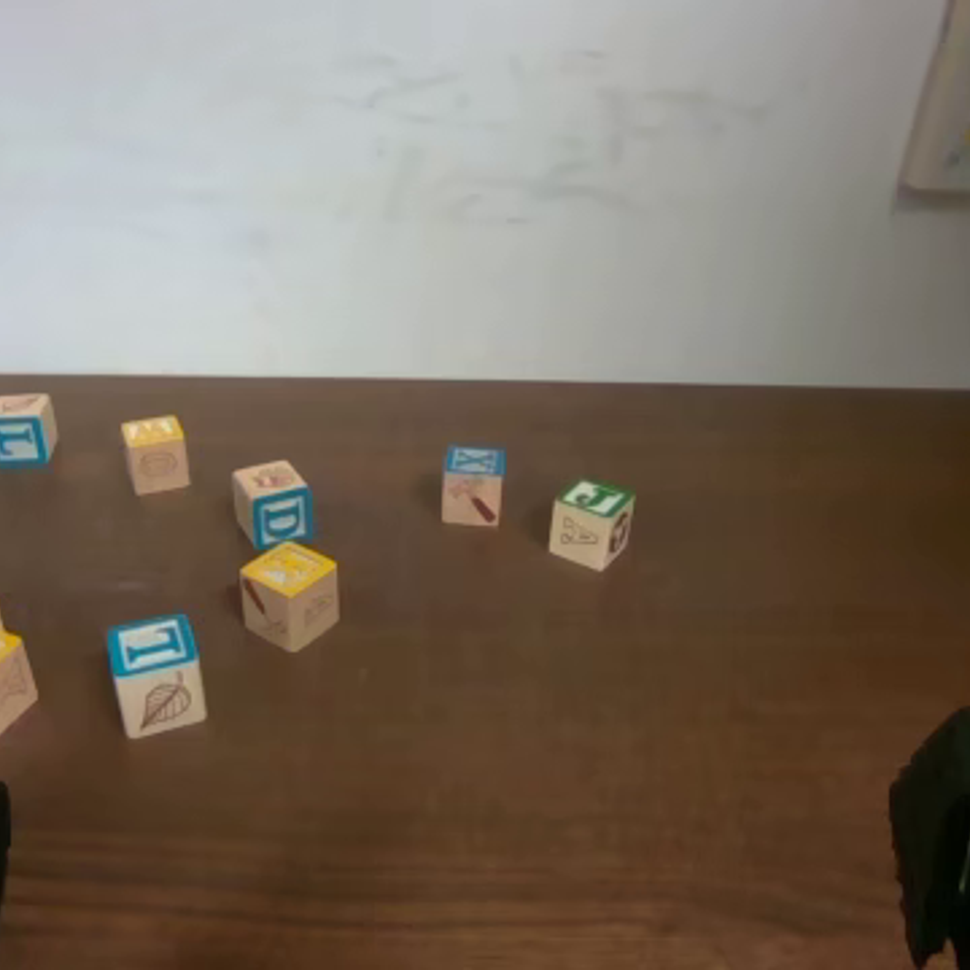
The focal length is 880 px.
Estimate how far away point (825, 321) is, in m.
0.608
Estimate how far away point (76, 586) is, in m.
0.405
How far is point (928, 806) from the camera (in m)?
0.089
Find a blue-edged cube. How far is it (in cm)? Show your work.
Location: (22, 413)
Edge pixels: (18, 394), (25, 464)
Size in pixels = sqrt((25 - 18)^2 + (464 - 394)^2) = 70 px
Physical size: about 4.1 cm
Distance from the camera = focal length * physical size / size in pixels = 880 * 4.1 / 70 = 51.5 cm
